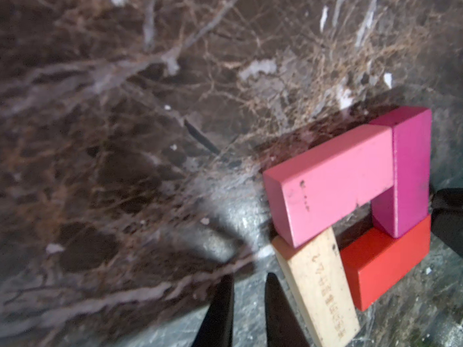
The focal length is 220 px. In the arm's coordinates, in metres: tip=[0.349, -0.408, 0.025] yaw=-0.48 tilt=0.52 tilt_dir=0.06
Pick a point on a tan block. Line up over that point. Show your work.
Tan block: pixel (316, 286)
Where the gripper would land: (242, 277)
Gap right in the picture ~ 0.030 m
Gap up in the picture ~ -0.005 m
Picture right, in the arm's axes = (cos(yaw), sin(yaw)) = (cos(-0.48), sin(-0.48)) = (0.887, -0.462)
Picture up, in the arm's axes = (-sin(yaw), cos(yaw)) = (0.462, 0.887)
Move = gap right * picture right + gap up * picture up = 0.030 * (0.887, -0.462) + (-0.005) * (0.462, 0.887) = (0.024, -0.018) m
Goal = tip + move = (0.349, -0.408) + (0.024, -0.018) = (0.373, -0.426) m
Length of the move = sqrt(0.024**2 + (-0.018)**2) = 0.030 m
Lined up to begin with (within 0.02 m)? 0.030 >= 0.02, so no
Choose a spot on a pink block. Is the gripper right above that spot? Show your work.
Pink block: pixel (331, 184)
Where the gripper would land: (242, 277)
Gap right in the picture ~ 0.032 m
Gap up in the picture ~ 0.041 m
Picture right, in the arm's axes = (cos(yaw), sin(yaw)) = (cos(-0.48), sin(-0.48)) = (0.887, -0.462)
Picture up, in the arm's axes = (-sin(yaw), cos(yaw)) = (0.462, 0.887)
Move = gap right * picture right + gap up * picture up = 0.032 * (0.887, -0.462) + 0.041 * (0.462, 0.887) = (0.047, 0.022) m
Goal = tip + move = (0.349, -0.408) + (0.047, 0.022) = (0.396, -0.386) m
Length of the move = sqrt(0.047**2 + 0.022**2) = 0.052 m
Lined up (within 0.02 m)? 0.052 >= 0.02, so no
